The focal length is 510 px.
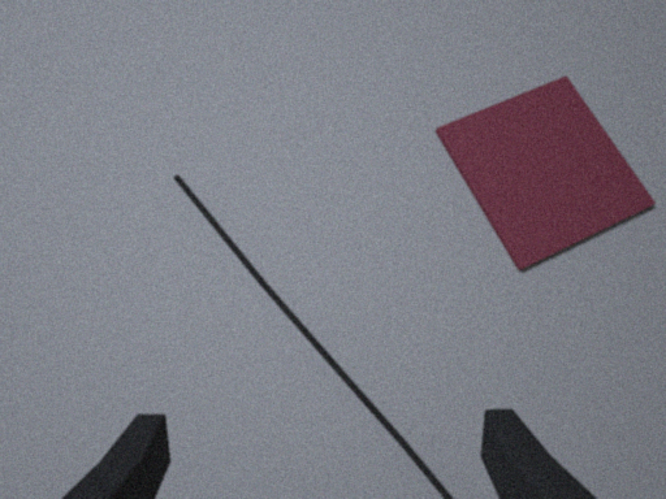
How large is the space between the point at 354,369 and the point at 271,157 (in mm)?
115

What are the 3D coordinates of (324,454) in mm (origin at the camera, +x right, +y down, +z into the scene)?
(-4, 90, 222)

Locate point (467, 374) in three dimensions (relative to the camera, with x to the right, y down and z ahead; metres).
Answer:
(0.063, 0.059, 0.237)

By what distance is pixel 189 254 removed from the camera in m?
0.245

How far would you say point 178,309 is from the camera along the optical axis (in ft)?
0.775

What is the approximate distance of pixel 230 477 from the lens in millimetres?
216

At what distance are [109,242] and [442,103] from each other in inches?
7.46

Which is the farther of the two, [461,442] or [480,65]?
[480,65]

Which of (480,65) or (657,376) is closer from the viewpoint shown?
(657,376)

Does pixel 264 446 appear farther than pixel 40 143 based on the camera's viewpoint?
No

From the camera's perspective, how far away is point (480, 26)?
30.1 cm

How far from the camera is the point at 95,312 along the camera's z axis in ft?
0.764

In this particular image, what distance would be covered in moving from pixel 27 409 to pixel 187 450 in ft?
0.233

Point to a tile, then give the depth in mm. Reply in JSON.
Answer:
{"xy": [543, 170], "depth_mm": 269}

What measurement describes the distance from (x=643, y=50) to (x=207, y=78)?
0.258 m

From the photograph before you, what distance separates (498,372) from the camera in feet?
0.782

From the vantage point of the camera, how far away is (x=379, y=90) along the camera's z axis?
0.282m

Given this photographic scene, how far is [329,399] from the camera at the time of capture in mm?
229
